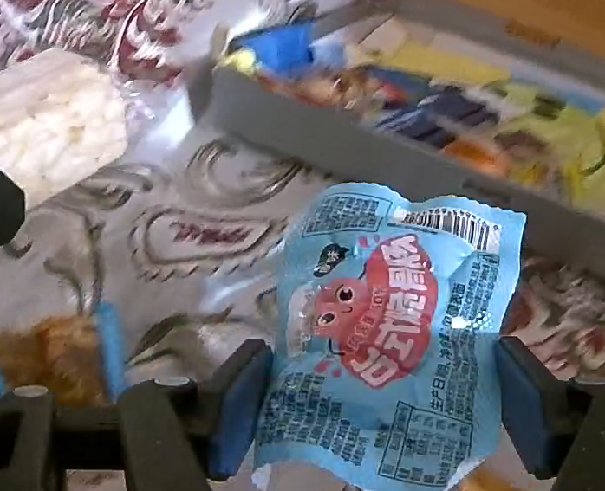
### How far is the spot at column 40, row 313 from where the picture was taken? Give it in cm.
~26.0 centimeters

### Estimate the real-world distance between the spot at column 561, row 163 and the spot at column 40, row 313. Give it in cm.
~30.2 centimeters

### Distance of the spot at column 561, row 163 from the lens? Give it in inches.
~14.6 inches

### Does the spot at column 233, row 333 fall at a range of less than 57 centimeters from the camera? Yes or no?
Yes

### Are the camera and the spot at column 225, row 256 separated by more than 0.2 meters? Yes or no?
Yes

